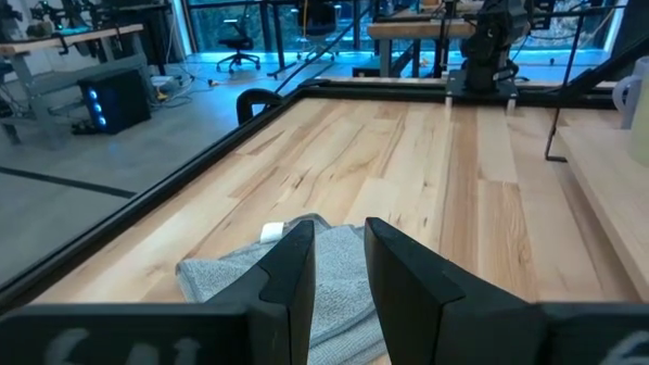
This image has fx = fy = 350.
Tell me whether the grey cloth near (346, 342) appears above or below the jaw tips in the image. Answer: below
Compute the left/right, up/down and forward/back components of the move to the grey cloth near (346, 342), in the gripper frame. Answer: right by 17 mm, down by 130 mm, forward by 84 mm
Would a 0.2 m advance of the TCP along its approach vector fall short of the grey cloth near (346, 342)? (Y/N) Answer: N
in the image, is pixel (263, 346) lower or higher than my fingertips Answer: lower
